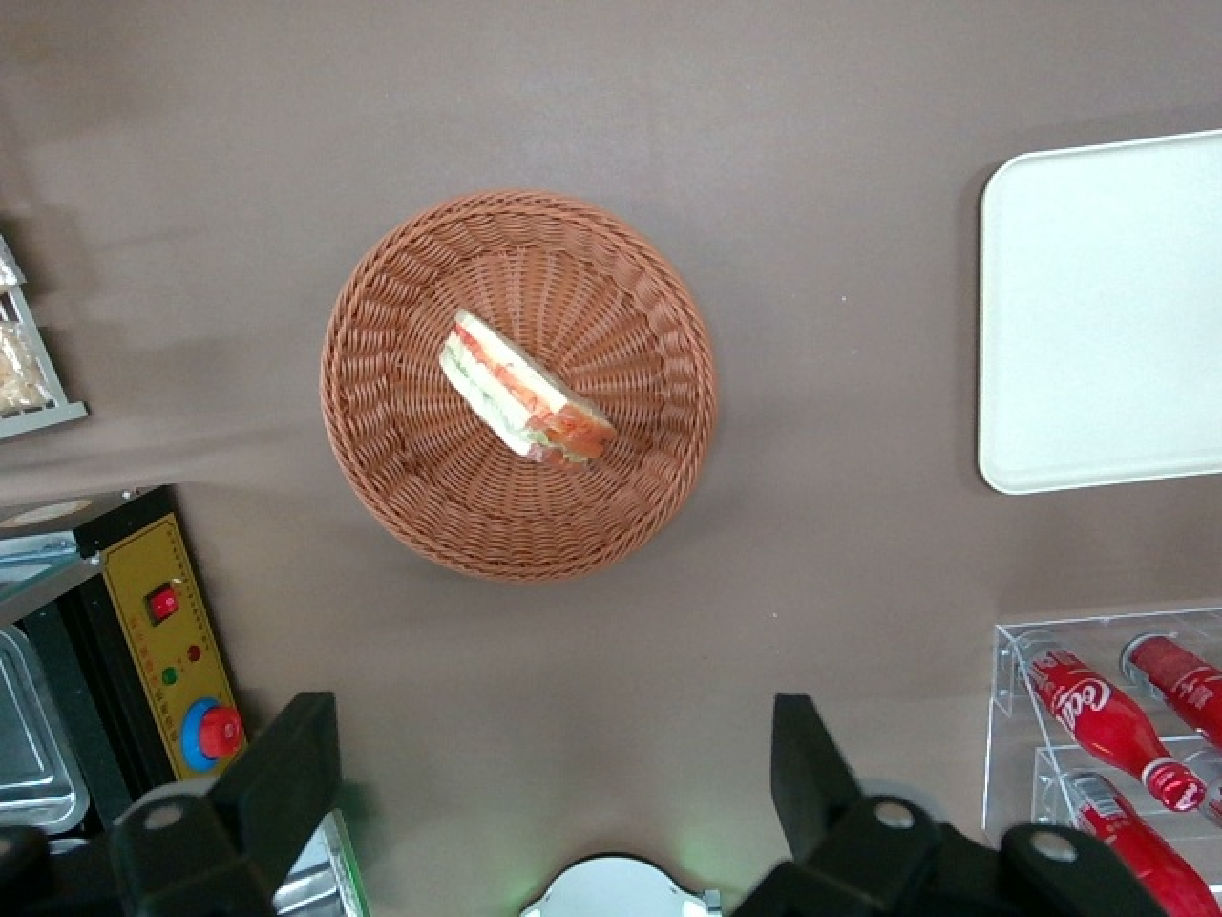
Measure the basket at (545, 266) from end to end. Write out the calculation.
Actual span ≈ 28.9 cm
Endpoints: (321, 386), (713, 386)
Span in pixels = 713 - 321 = 392 px
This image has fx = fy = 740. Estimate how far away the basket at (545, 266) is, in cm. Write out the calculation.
Depth = focal length * actual span / span in pixels = 740 * 28.9 / 392 = 54.6 cm
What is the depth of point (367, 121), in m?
0.55
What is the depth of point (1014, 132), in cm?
54.6
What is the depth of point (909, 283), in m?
0.58
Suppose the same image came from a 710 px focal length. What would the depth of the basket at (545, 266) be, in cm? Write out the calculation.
Depth = focal length * actual span / span in pixels = 710 * 28.9 / 392 = 52.3 cm
